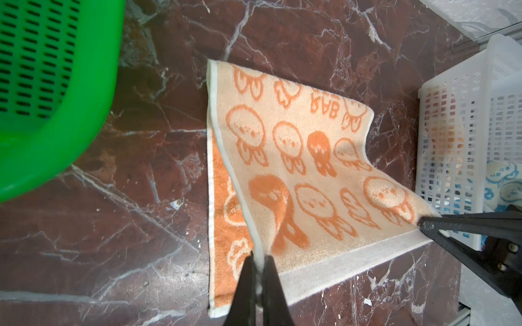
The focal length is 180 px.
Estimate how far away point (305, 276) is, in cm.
11.1
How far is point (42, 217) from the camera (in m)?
0.154
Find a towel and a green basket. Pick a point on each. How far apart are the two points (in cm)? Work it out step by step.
Towel: at (323, 212), depth ~ 17.0 cm
Green basket: at (60, 37), depth ~ 14.8 cm
Offset across the image ~ 26.0 cm
Depth offset = 17.0 - 14.8 = 2.2 cm
Distance = sqrt(offset across the image**2 + depth offset**2) = sqrt(26.0**2 + 2.2**2) = 26.1 cm
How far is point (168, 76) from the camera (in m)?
0.188
